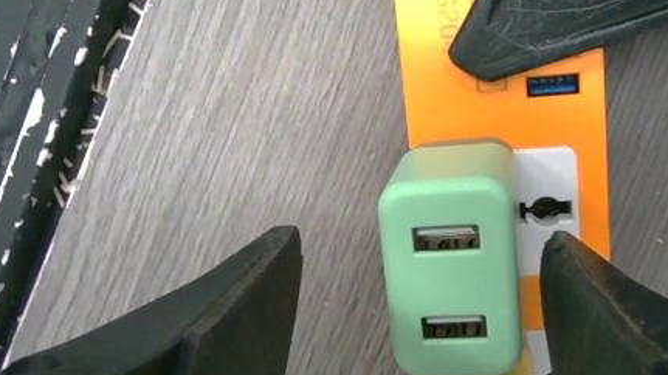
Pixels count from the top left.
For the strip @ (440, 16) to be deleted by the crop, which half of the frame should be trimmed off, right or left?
Right.

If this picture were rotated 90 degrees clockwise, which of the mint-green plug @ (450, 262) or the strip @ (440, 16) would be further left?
The mint-green plug.

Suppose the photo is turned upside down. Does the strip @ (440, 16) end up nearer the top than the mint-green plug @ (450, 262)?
No.

